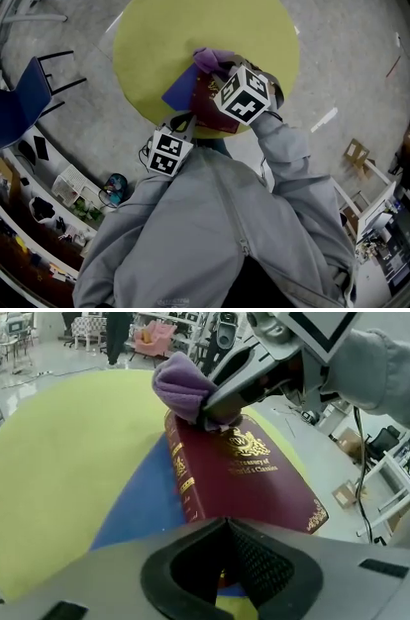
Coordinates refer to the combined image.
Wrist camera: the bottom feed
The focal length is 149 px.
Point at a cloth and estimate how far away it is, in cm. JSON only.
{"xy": [182, 387], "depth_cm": 16.7}
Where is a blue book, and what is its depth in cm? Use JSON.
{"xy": [145, 507], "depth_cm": 13.2}
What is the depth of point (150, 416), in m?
0.257
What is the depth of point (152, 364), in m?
2.839
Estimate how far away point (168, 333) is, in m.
2.712
